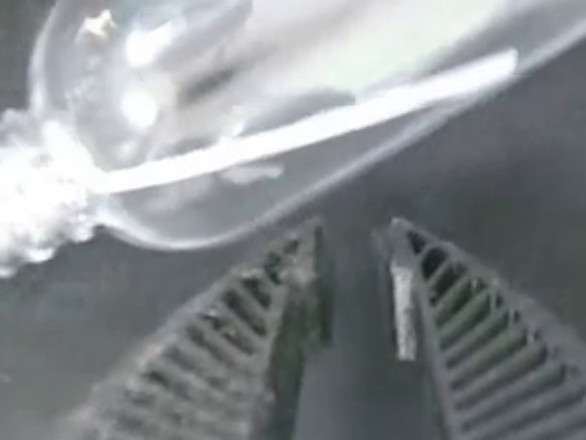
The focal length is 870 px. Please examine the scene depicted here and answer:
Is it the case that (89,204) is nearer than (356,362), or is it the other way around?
(89,204)

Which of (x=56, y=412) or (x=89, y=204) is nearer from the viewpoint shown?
(x=89, y=204)

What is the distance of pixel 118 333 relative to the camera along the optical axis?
148 mm

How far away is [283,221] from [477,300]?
0.046 m

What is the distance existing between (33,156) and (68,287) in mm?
32

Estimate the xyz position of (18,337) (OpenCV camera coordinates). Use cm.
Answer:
(-4.3, 1.8, 14.8)

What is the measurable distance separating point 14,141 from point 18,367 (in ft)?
0.137

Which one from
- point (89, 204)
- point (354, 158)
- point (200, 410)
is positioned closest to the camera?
point (200, 410)

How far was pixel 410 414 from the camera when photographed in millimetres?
149

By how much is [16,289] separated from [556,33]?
3.88 inches

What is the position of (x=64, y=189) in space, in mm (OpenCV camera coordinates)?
(-31, -4, 123)

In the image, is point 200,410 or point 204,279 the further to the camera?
point 204,279

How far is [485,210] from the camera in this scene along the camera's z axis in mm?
148

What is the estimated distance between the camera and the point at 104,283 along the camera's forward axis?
0.486 ft

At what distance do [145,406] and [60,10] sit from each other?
76 millimetres

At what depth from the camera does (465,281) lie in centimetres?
11.4

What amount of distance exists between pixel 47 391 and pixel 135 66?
0.056 meters

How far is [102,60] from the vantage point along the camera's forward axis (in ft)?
0.409

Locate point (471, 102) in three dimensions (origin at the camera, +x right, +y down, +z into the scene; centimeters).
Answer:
(3.1, -2.0, 14.7)

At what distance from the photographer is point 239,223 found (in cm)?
14.5

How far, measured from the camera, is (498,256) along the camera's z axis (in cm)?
14.9

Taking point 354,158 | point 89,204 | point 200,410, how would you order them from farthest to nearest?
point 354,158, point 89,204, point 200,410

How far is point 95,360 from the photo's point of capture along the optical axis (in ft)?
0.487
